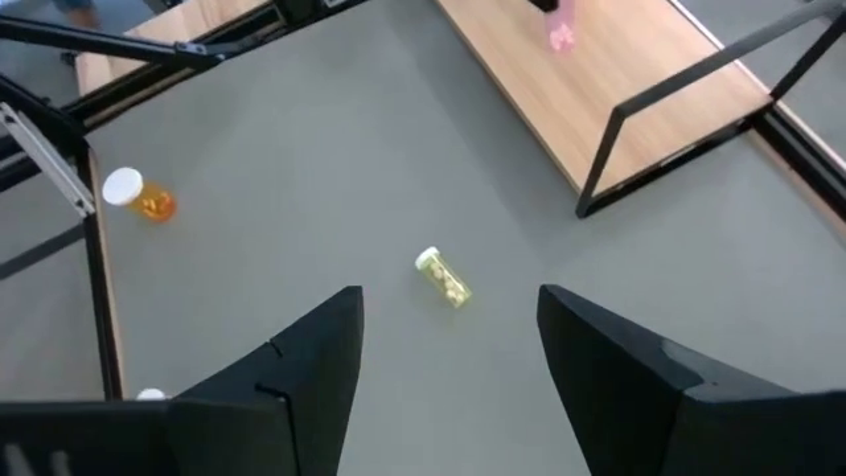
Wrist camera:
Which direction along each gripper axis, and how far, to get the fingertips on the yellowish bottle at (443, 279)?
1.2 centimeters right; 13.6 centimeters down; 29.3 centimeters forward
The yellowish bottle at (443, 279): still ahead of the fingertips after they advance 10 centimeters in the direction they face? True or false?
true
